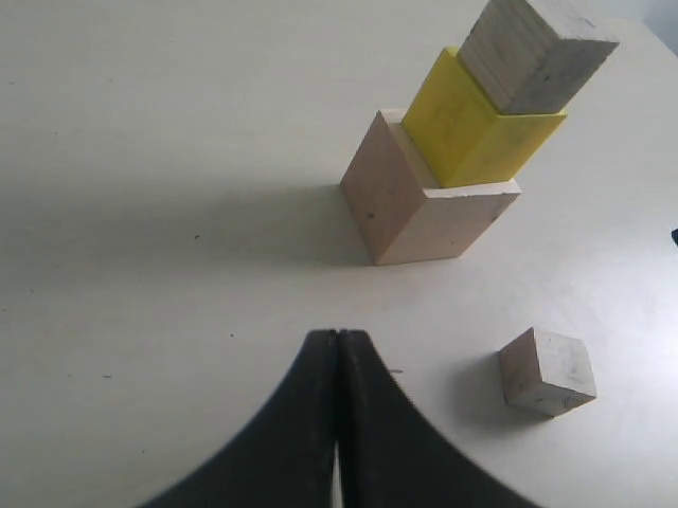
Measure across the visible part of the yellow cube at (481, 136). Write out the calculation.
True size ≈ 8.1 cm
Edge pixels: (415, 97), (526, 162)
Size in pixels = √((526 − 415)² + (162 − 97)²) = 129 px
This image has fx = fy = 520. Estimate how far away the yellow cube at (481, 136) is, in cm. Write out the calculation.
Distance = focal length × true size / size in pixels = 520 × 8.1 / 129 = 32.7 cm
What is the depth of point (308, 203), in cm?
38.6
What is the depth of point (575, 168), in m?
0.55
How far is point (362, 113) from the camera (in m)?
0.47
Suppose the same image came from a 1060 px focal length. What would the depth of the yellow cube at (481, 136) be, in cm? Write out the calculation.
Distance = focal length × true size / size in pixels = 1060 × 8.1 / 129 = 66.6 cm
